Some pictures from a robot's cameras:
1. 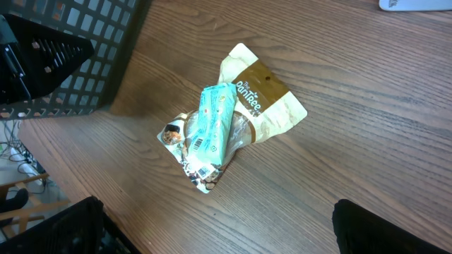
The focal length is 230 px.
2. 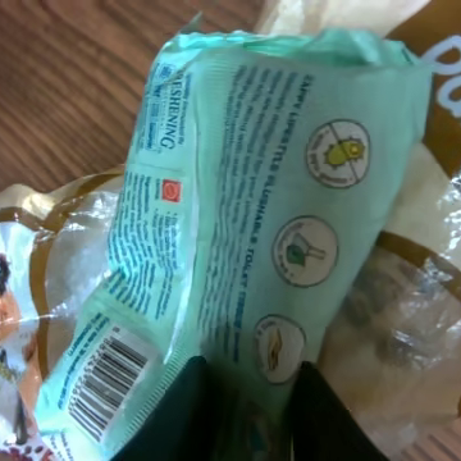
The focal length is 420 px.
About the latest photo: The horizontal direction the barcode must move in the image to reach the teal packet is right.
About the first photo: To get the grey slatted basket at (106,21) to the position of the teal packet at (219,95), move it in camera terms 208mm to the right, 146mm down and 75mm back.
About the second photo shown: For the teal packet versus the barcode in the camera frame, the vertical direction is up.
